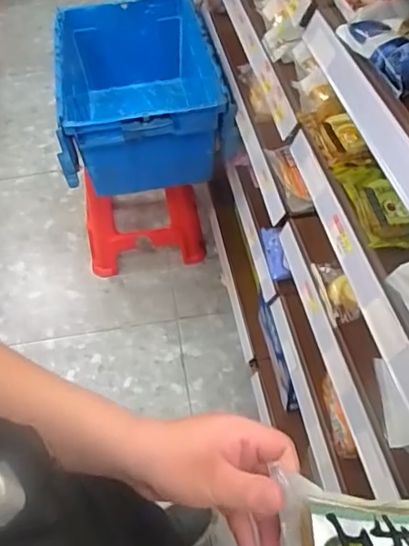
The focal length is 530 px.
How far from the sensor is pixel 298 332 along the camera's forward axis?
121.0 cm

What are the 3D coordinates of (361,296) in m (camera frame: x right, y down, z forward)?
(0.199, 0.026, 0.699)

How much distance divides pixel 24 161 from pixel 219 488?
2300mm

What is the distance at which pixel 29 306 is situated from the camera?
6.208 ft

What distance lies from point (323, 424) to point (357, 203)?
56.9 centimetres

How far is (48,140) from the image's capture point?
8.167ft

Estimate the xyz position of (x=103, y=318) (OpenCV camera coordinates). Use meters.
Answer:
(-0.354, 0.147, 1.844)

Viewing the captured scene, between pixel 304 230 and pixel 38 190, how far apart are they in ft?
5.249

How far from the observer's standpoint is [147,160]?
1.364m

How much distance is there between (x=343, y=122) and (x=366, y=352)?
36.0 centimetres

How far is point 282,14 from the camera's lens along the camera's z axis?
0.986 m

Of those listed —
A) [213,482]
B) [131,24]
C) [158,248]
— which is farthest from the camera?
[158,248]

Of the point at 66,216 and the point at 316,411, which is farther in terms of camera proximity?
the point at 66,216

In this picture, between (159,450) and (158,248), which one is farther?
(158,248)

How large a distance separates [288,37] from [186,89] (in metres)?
0.906

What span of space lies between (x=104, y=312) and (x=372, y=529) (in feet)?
5.142

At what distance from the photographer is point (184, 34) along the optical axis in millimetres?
1714

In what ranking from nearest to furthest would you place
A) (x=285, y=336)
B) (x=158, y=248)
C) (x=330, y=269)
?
(x=330, y=269)
(x=285, y=336)
(x=158, y=248)

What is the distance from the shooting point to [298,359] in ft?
3.989

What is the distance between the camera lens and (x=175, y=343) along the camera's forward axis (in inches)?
69.05

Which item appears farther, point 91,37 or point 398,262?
point 91,37

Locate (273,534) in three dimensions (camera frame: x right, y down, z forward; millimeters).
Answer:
(52, 200, 446)

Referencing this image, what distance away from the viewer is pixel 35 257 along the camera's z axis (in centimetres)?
203.8
